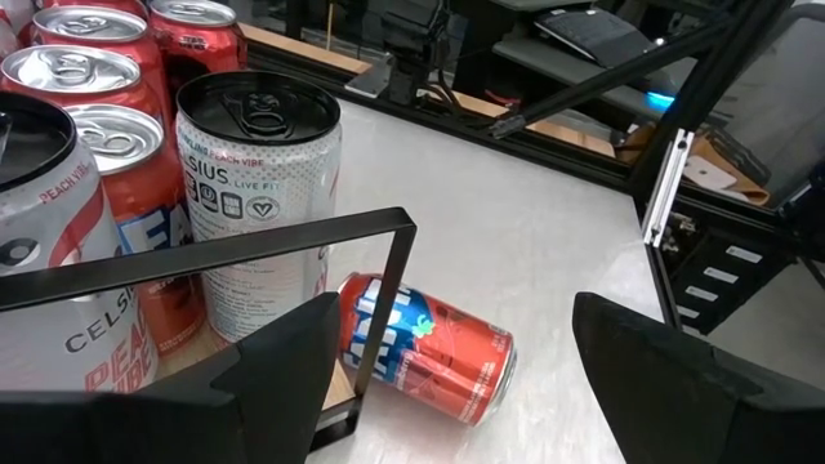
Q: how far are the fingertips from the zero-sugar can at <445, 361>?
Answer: around 15.2 cm
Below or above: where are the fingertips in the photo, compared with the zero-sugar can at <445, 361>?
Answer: above
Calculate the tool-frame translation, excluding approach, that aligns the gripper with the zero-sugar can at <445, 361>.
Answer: right 0.7 cm / down 10.1 cm
